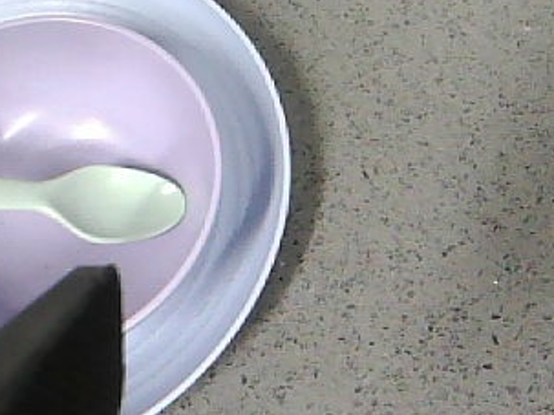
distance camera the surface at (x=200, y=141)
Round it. It's 14 in away.
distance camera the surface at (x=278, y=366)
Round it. It's 14 in away.
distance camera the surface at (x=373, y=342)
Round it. It's 14 in away.
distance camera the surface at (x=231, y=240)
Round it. It's 14 in away.
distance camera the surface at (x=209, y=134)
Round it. It's 14 in away.
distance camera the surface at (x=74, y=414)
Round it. It's 4 in away.
